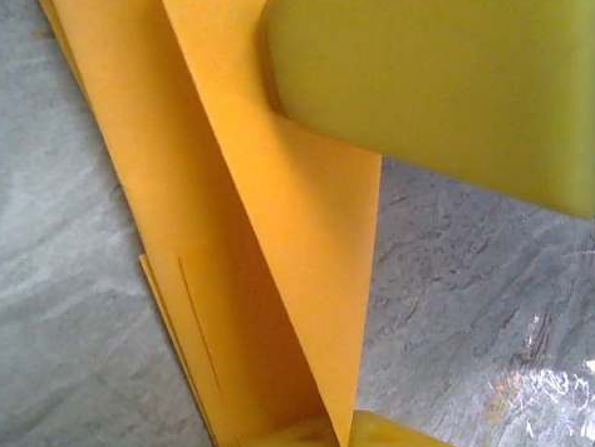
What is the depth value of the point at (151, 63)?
68 millimeters
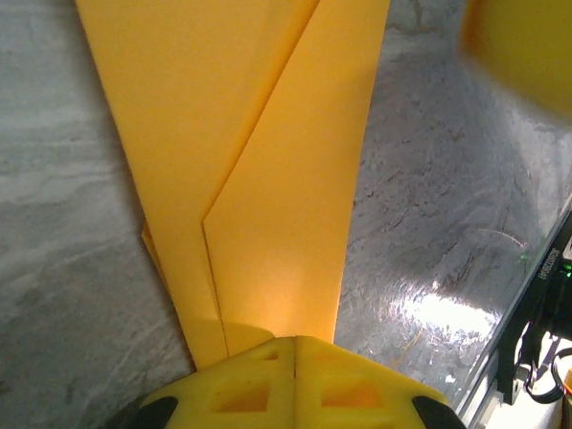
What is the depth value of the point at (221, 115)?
68 millimeters
